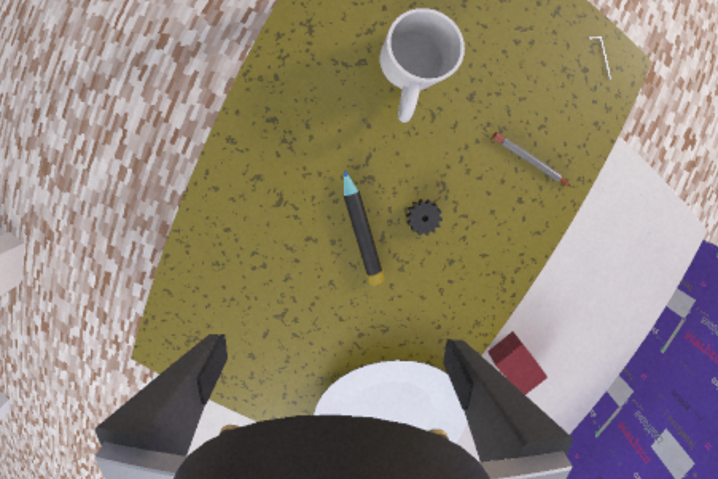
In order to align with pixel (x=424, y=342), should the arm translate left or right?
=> right
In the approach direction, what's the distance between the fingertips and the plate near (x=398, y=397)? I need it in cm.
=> 30.1 centimetres
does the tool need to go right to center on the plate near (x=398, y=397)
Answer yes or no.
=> yes
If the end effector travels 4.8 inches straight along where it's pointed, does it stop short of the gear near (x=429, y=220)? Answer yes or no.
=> yes
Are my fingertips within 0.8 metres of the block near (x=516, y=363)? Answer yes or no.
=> yes
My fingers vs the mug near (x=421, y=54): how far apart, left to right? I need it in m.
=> right by 0.084 metres
